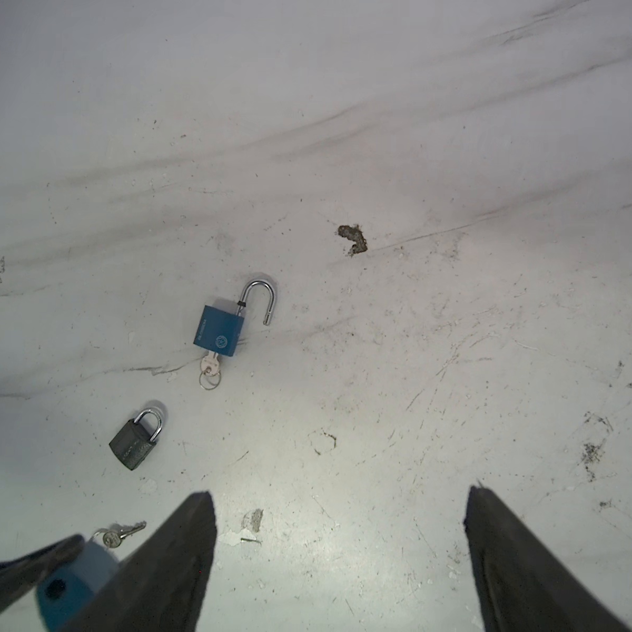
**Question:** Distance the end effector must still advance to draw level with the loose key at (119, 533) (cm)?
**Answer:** 14 cm

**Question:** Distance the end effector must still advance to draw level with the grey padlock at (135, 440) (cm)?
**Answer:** 17 cm

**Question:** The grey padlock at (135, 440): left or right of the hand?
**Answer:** left

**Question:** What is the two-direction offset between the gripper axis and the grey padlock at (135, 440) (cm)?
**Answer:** left: 18 cm and down: 15 cm

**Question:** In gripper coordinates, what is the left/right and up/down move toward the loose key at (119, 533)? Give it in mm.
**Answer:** left: 192 mm and down: 226 mm

